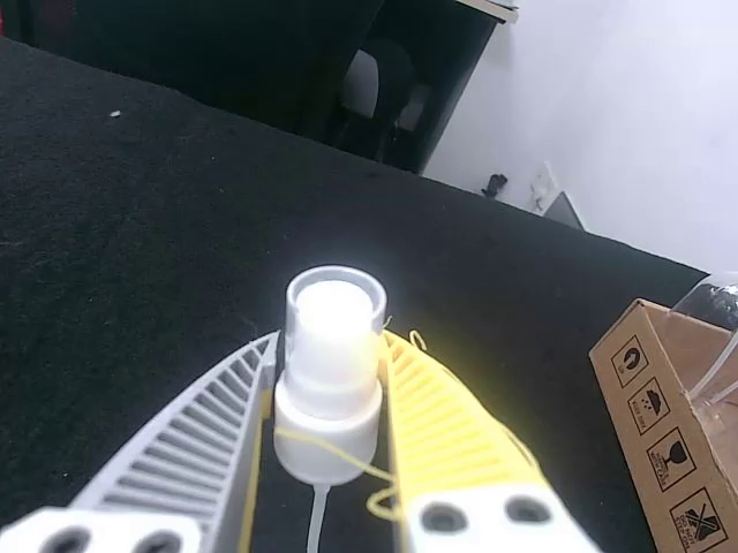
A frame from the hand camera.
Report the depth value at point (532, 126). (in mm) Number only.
1517

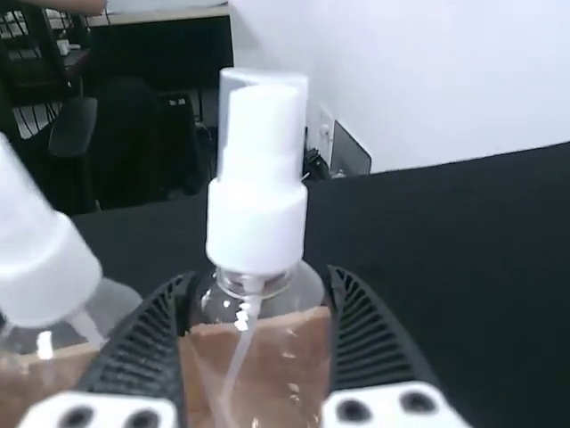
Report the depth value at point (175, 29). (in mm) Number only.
1261

